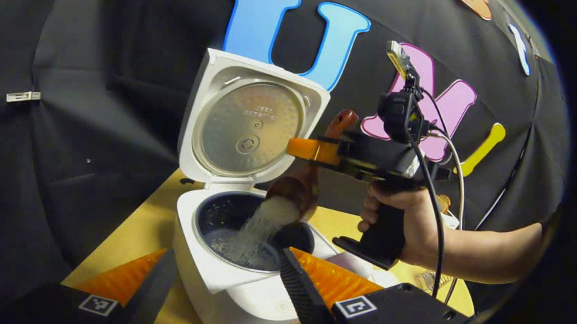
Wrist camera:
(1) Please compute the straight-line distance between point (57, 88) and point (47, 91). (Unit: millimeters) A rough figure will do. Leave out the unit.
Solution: 33
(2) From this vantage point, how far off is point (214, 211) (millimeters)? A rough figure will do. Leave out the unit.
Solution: 394
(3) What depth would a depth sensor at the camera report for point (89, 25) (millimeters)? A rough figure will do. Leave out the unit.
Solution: 301
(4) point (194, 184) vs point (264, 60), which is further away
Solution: point (194, 184)
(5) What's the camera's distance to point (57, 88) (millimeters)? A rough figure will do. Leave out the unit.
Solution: 317
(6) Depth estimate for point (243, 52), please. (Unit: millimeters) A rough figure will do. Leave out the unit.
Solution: 453
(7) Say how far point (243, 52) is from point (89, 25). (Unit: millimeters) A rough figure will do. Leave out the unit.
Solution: 424
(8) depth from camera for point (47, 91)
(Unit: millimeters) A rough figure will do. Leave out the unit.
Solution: 293
